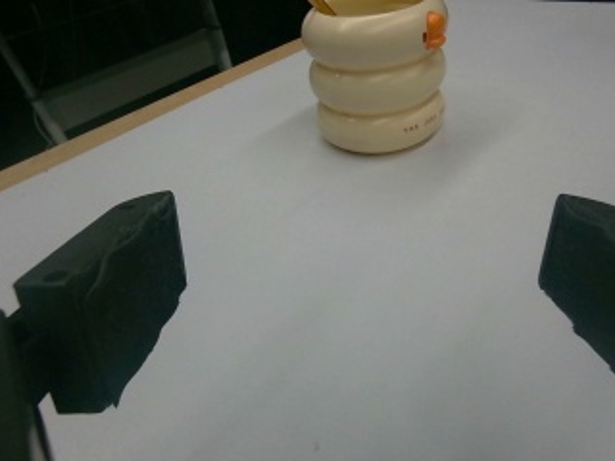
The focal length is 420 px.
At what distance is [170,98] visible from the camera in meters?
0.541

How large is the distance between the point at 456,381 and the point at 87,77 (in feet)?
6.087

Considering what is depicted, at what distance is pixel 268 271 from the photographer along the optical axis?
247 millimetres

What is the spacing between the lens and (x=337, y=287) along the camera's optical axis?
228 mm

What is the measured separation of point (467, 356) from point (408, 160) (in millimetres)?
169

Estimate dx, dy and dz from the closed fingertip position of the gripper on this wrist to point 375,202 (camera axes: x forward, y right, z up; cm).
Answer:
(16.8, 2.9, 2.1)

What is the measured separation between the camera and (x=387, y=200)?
27.8 cm

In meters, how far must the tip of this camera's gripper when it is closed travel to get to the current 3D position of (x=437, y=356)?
0.102

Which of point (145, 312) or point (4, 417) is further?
point (145, 312)

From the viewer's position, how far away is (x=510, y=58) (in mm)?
423

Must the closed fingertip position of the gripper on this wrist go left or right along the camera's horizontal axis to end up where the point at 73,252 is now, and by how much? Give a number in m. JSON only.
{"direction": "left", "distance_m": 0.056}

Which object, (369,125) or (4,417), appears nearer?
(4,417)

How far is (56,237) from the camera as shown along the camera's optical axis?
1.025ft

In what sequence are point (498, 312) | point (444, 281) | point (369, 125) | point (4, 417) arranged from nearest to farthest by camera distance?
point (4, 417)
point (498, 312)
point (444, 281)
point (369, 125)

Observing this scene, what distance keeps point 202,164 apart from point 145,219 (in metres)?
0.289

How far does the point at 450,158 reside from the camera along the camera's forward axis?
303 millimetres

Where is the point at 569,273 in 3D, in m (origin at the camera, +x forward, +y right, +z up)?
(0.081, 0.053, -0.009)

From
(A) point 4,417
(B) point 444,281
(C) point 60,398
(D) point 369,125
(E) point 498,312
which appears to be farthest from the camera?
(D) point 369,125

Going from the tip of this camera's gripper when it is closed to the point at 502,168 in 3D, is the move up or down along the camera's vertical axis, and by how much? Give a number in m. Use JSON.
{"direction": "up", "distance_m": 0.046}

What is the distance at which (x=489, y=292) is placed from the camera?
0.206 m

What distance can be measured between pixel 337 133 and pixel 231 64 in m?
1.781

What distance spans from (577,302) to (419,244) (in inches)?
6.37

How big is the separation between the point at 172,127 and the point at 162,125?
1.7 cm

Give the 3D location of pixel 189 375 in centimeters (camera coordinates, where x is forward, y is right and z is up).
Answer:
(20.2, -5.6, -6.9)

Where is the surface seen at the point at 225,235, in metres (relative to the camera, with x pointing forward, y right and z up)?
(0.280, -0.053, -0.003)

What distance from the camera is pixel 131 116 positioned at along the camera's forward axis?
0.521 metres

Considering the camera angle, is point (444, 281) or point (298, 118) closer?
point (444, 281)
